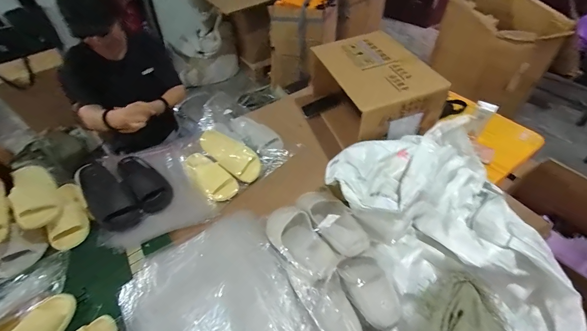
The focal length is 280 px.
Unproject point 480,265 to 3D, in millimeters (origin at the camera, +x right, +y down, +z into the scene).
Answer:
(401, 214, 604)

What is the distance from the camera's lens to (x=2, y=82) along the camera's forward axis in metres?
1.76

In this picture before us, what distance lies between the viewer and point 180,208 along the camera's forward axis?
862 millimetres

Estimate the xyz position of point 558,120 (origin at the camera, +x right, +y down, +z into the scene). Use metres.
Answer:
(1.545, -0.262, 1.643)

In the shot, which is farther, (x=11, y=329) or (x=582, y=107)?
(x=582, y=107)

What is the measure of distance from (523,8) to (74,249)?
245.4cm

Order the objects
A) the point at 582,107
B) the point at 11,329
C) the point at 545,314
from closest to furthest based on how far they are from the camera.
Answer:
the point at 545,314 < the point at 11,329 < the point at 582,107

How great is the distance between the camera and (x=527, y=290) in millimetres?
619

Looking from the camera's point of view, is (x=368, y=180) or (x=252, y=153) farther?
(x=252, y=153)

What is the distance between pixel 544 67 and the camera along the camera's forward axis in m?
1.51

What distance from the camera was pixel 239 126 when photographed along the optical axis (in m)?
0.99

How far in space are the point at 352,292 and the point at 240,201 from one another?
16.50 inches

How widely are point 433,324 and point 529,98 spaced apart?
65.07 inches

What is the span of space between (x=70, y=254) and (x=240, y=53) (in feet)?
6.44

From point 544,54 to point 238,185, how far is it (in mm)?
1738

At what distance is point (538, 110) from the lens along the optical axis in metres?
1.60

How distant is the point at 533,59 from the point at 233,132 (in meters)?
1.67

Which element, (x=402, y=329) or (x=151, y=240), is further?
(x=151, y=240)

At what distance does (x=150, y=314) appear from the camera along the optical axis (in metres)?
0.65

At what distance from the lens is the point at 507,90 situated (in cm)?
158.4

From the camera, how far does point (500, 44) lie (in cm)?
162.9

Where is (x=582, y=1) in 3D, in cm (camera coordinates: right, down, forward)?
(173.1, -97.9, 168.8)

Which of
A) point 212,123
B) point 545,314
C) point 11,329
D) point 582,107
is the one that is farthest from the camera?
point 582,107
